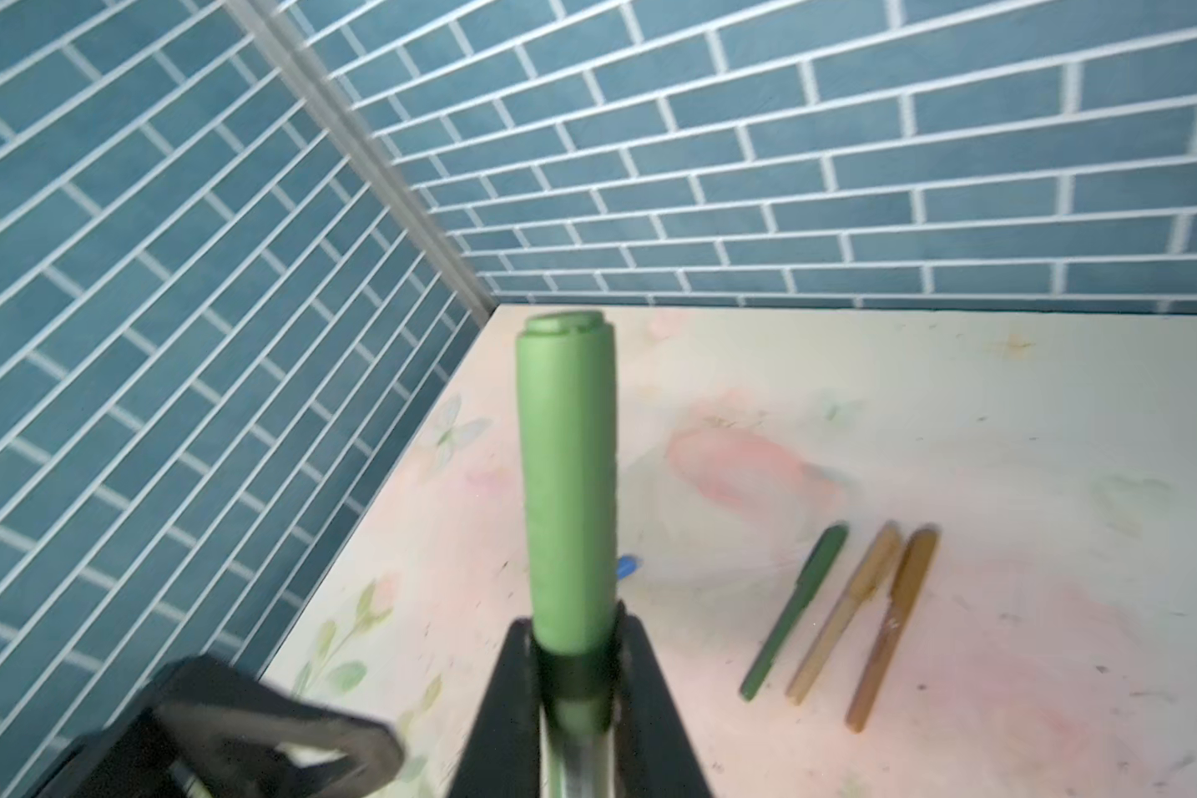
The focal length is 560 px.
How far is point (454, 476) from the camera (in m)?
0.698
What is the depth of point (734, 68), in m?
0.460
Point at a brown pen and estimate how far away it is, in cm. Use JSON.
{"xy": [919, 548], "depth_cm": 40.6}
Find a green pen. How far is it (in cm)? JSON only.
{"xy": [830, 542], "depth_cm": 43.7}
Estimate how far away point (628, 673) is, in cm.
7.9
